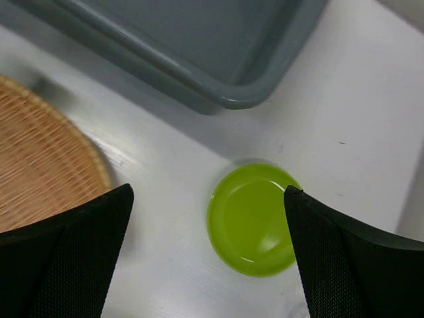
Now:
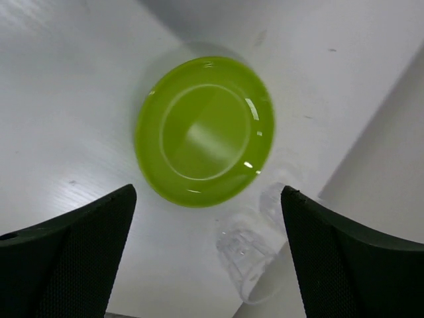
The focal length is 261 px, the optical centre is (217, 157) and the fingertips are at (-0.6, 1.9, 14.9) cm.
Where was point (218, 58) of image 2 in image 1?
[254, 165]
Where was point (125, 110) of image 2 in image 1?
[199, 205]
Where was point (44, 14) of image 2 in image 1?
[151, 159]
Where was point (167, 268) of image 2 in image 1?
out of view
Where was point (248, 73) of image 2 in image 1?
[277, 170]
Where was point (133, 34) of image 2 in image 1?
[201, 162]
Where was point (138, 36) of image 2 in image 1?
[204, 163]
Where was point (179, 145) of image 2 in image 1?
[235, 225]
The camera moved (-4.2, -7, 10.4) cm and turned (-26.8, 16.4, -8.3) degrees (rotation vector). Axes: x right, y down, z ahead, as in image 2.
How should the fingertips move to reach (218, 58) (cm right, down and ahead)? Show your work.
Same point in image 1: (254, 165)
Lens distortion: small
Corrected for the turn = (254, 165) rotated by (26.8, -16.4, 8.3) degrees = (186, 35)
Disparity in x = 186 - 218 = -32 px
Pixels from centre = 186 - 217 = -31 px
Depth = (focal length * move right - pixels from centre * move ahead) / disparity = (261 * (-4.2) - (-31) * 10.4) / (-32) = (-1096.2 - (-322.4)) / (-32) = -773.8 / (-32) = 24.2 cm
Right of the camera = (x - centre x) * depth / focal length = (218 - 217) * 24.2 / 261 = 0.1 cm
Down from the camera = (y - centre y) * depth / focal length = (58 - 157) * 24.2 / 261 = -9.2 cm
Offset = (right, down, depth) - fingertips = (0.1, -9.2, 24.2) - (-0.6, 1.9, 14.9) = (0.7, -11.1, 9.3) cm
If I closed now, would that point be between the fingertips? no
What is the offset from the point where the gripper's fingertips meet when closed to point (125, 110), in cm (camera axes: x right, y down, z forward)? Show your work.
Same point in image 1: (199, 205)
Lens distortion: small
Corrected for the turn = (199, 205) rotated by (26.8, -16.4, 8.3) degrees = (119, 69)
Disparity in y = 69 - 110 = -41 px
Pixels from centre = 69 - 157 = -88 px
Depth = (focal length * move down - pixels from centre * move ahead) / disparity = (261 * (-7) - (-88) * 10.4) / (-41) = (-1827 - (-915.2)) / (-41) = -911.8 / (-41) = 22.2 cm
Right of the camera = (x - centre x) * depth / focal length = (125 - 217) * 22.2 / 261 = -7.8 cm
Down from the camera = (y - centre y) * depth / focal length = (110 - 157) * 22.2 / 261 = -4.0 cm
Offset = (right, down, depth) - fingertips = (-7.8, -4.0, 22.2) - (-0.6, 1.9, 14.9) = (-7.2, -5.9, 7.3) cm
If I closed now, would that point be between the fingertips? no
